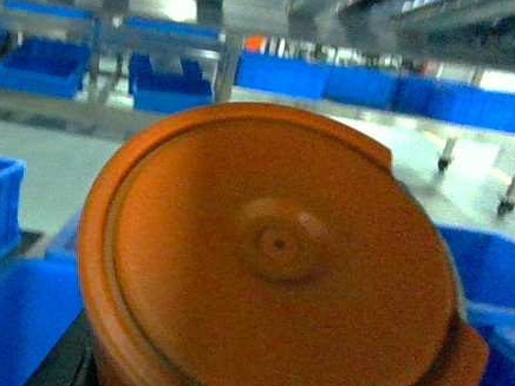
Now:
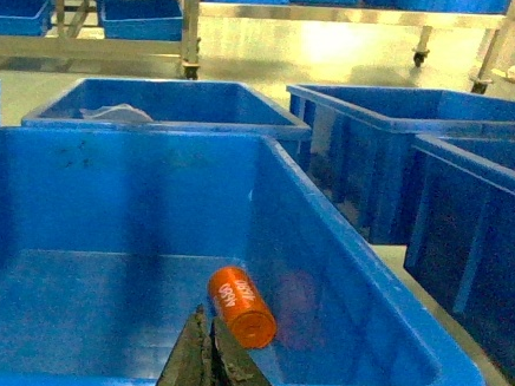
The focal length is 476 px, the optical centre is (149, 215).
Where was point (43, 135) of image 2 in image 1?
[65, 271]
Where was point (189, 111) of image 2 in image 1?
hidden
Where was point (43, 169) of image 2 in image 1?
[61, 311]
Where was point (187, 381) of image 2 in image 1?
on the gripper
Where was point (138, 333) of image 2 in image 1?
out of view
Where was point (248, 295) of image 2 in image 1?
out of view
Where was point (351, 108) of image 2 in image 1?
hidden
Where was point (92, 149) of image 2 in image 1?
hidden
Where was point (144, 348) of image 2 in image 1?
out of view
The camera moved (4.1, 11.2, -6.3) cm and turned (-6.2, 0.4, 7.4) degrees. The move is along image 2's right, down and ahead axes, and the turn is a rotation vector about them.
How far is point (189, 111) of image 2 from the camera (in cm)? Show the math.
In image 1: hidden, so can't triangulate
Depth ~ 98.7 cm
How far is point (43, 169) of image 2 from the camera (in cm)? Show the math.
In image 1: (61, 311)
Lens distortion: small
With the camera's turn undone = (61, 311) rotated by (6.2, -0.4, -7.4) degrees = (69, 269)
Shift in y = 269 - 169 = 100 px
Pixels from centre = 269 - 215 = 54 px
Depth = (focal length * move down - pixels from centre * move ahead) / shift = (476 * 11.2 - 54 * (-6.3)) / 100 = (5331.2 - (-340.2)) / 100 = 5671.4 / 100 = 56.7 cm
